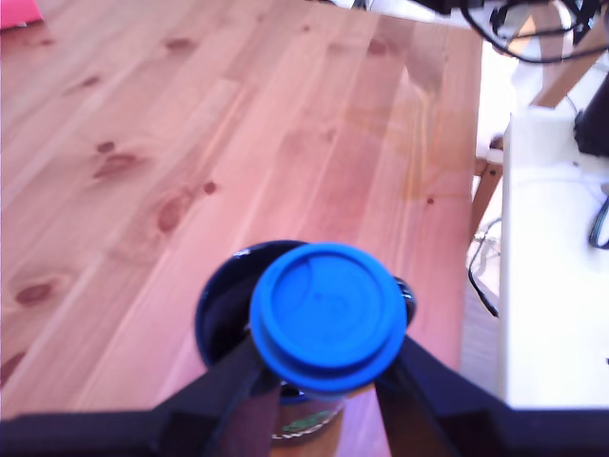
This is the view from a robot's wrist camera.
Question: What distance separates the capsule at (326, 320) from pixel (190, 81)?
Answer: 16.5 inches

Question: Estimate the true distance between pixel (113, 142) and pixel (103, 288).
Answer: 6.1 inches

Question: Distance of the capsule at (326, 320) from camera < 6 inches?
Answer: Yes

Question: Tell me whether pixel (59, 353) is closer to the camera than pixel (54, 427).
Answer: No

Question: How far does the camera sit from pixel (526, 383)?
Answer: 10.5 inches

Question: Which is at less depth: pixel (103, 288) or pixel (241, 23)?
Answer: Pixel (103, 288)

